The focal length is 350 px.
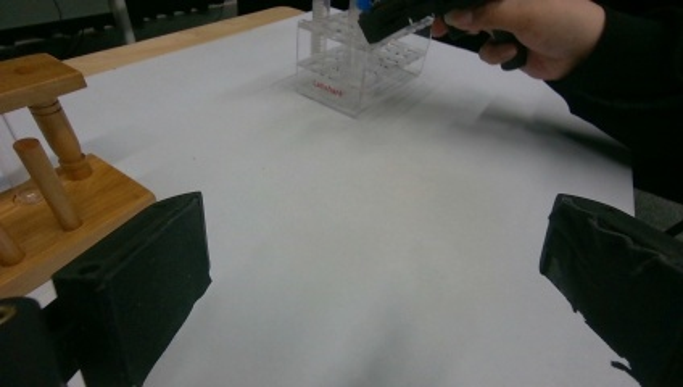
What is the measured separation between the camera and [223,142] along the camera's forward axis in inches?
11.76

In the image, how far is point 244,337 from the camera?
17.8 cm

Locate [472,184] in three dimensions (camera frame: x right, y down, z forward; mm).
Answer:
(111, -8, 296)

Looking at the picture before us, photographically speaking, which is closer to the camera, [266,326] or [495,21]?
[266,326]

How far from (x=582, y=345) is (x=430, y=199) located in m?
0.132

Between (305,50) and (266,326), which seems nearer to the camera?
(266,326)

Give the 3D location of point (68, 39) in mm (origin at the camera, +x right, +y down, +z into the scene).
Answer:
(-1384, -784, 1759)

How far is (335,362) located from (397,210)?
12.1 centimetres

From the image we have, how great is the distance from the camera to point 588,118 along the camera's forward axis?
0.341m

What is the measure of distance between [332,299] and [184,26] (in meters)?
2.359

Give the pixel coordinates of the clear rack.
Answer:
(360,73)

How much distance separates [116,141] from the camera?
0.282 m

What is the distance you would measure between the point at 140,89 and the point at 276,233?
0.762 ft

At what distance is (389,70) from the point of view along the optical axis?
395mm

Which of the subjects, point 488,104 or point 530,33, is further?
point 488,104

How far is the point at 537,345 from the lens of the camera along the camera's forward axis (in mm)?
194

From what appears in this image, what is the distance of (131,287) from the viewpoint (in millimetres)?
62

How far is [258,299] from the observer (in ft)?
0.641
